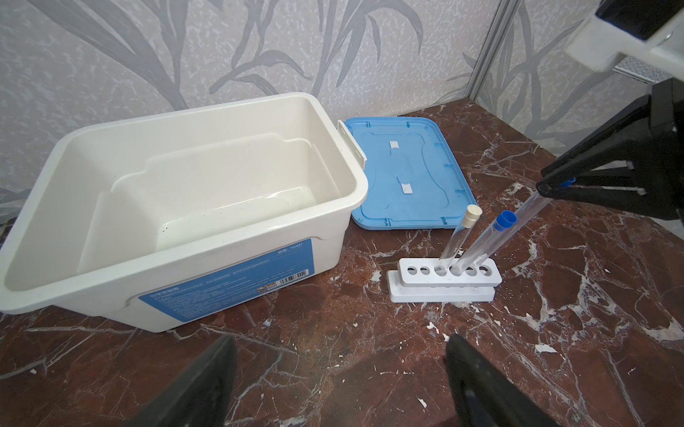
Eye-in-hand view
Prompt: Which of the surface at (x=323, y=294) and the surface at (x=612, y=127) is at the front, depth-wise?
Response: I'd say the surface at (x=612, y=127).

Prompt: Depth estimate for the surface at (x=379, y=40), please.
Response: Looks like 0.557 meters.

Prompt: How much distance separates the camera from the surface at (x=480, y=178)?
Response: 0.531 meters or so.

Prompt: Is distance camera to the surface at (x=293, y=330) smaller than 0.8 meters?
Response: Yes.

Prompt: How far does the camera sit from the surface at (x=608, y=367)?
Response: About 0.317 meters from the camera.

